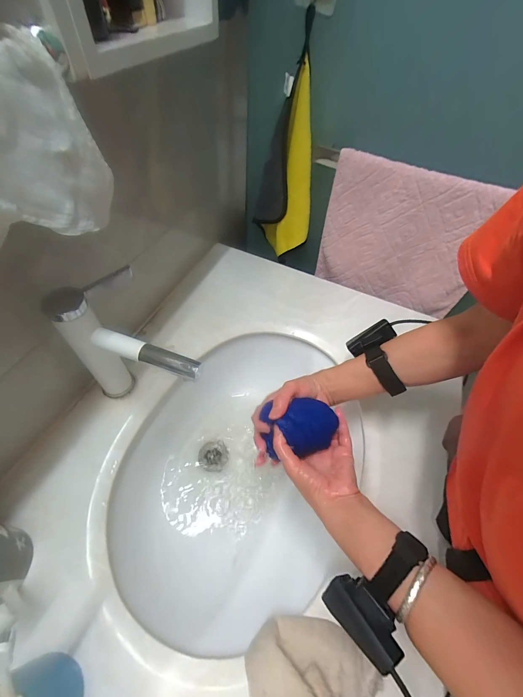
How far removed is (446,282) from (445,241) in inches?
3.74

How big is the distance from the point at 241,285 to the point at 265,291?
0.058m

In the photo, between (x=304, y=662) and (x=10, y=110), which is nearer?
(x=10, y=110)

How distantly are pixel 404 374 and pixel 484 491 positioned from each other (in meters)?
0.181

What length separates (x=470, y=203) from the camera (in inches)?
20.03

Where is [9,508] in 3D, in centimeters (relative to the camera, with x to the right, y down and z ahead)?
(-31.8, 20.2, 37.6)

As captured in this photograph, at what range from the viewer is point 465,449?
0.849 ft

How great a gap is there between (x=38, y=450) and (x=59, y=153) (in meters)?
0.390

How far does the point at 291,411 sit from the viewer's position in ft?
1.267

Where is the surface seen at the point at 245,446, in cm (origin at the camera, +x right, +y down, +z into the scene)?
(-3.3, 20.2, 61.2)

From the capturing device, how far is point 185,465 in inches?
22.60

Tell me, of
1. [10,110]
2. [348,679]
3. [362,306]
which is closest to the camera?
[10,110]

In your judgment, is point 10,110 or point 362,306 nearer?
point 10,110

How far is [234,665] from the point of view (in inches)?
12.96

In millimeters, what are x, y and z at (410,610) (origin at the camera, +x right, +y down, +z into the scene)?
(125, 219, 248)

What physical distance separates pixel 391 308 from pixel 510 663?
1.796 ft

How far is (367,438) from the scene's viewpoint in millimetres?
485

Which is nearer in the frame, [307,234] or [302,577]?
[302,577]

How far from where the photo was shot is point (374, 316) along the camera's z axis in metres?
0.625

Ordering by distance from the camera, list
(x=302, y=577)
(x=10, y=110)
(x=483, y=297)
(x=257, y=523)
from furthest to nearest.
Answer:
(x=257, y=523) > (x=302, y=577) > (x=483, y=297) > (x=10, y=110)

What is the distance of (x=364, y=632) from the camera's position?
25.8 cm

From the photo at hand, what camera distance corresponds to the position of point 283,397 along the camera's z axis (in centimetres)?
39.5

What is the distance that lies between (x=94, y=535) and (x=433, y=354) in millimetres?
488
